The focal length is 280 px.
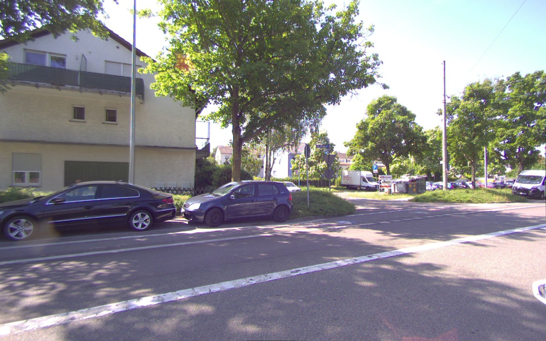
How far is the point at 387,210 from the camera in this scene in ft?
43.1

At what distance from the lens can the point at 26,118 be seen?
15.1m

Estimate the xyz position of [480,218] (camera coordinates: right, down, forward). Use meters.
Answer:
(7.45, 1.60, 10.15)

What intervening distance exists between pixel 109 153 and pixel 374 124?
2123cm

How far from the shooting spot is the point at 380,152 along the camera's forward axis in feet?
97.5

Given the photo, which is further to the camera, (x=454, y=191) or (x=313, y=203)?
(x=454, y=191)

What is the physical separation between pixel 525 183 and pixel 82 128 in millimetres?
34059

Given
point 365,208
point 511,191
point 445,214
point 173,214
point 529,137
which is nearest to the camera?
point 173,214

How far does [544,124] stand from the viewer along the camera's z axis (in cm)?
2501

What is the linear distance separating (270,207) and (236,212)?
1323 millimetres

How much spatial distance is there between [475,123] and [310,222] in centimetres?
1935

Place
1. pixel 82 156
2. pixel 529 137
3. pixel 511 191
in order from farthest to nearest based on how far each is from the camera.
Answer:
pixel 529 137, pixel 511 191, pixel 82 156

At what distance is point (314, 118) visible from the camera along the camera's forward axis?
73.5ft

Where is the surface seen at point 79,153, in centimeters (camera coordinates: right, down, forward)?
(-1118, -103, 1600)

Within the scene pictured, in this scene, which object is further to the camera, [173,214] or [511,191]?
[511,191]

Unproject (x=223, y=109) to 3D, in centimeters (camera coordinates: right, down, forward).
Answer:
(-262, -305, 1409)

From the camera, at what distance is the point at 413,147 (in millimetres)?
30641

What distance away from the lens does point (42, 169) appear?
15358mm

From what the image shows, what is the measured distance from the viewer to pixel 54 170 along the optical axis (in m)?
15.7

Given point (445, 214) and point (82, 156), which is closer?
point (445, 214)

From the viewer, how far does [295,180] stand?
50.8 metres

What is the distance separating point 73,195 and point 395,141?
28249 mm

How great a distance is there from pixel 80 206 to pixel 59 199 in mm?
513
